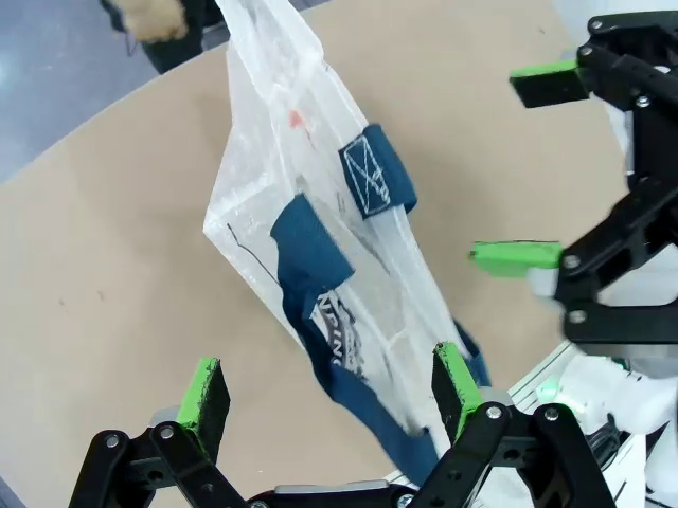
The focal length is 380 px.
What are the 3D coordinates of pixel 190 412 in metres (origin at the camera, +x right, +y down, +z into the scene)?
(-0.047, 0.042, 0.104)

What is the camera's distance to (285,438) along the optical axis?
1.473ft

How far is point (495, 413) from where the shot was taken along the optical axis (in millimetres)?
96

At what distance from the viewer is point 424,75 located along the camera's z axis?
1.488 ft

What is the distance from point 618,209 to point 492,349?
0.446m

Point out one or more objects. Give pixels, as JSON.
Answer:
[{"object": "bag", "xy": [318, 242]}]

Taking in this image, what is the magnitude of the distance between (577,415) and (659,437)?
2.482 feet

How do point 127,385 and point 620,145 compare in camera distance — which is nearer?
point 127,385

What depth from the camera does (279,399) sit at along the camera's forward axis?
0.443m

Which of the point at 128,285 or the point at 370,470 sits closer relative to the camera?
the point at 128,285

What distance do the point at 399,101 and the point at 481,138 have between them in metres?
0.127

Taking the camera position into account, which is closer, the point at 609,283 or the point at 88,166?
the point at 609,283

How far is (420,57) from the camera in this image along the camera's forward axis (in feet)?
1.476

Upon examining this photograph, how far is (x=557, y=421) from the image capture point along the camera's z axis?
0.089m

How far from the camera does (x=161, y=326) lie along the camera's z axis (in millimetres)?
401

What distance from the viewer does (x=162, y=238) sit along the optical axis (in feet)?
1.293

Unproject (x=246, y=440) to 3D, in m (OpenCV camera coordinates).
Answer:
(-0.125, 0.212, 0.437)

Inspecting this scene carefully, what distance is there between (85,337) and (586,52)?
0.515 metres
